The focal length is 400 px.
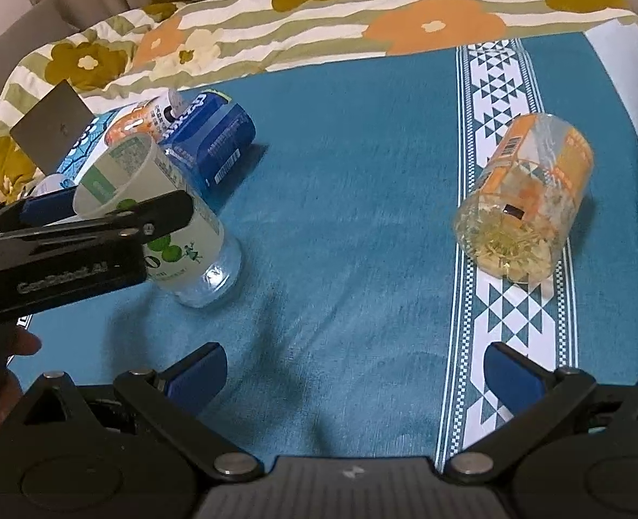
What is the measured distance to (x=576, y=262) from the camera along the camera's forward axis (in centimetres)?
19.7

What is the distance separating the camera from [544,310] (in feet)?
0.628

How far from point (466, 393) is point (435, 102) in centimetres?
23.2

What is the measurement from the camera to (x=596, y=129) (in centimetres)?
23.8

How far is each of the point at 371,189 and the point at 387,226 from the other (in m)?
0.035

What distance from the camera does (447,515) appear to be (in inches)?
1.77

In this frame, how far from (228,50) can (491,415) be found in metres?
1.029

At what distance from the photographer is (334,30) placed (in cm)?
78.6

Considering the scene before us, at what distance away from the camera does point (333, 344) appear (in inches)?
8.76

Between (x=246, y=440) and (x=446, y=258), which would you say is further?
(x=446, y=258)

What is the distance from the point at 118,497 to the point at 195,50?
3.904 ft

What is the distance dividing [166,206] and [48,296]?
7.0 cm

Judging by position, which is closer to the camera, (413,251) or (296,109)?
(413,251)

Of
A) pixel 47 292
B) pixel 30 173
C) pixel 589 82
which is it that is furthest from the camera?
pixel 30 173

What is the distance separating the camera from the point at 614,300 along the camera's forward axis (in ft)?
0.579

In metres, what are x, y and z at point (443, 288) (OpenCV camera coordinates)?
(0.070, 0.016, 0.219)

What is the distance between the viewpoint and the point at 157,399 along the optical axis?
0.260 ft

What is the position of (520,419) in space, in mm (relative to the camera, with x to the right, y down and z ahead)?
(38, 31, 66)

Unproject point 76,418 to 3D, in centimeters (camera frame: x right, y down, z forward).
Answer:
(-5.0, 3.2, 6.6)

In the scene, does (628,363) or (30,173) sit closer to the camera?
(628,363)

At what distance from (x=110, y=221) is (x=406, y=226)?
174mm

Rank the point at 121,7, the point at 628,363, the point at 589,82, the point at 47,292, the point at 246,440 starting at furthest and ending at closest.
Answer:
the point at 121,7 → the point at 589,82 → the point at 246,440 → the point at 628,363 → the point at 47,292

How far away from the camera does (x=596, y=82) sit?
261 mm
